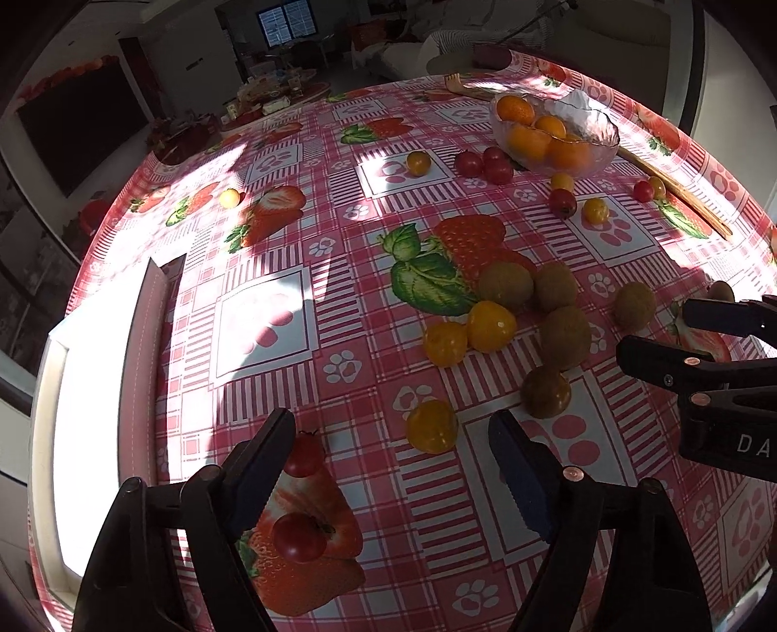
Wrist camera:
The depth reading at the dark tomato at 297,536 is 92 mm.
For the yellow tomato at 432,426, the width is 20 mm.
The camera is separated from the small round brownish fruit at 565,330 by 115 mm.
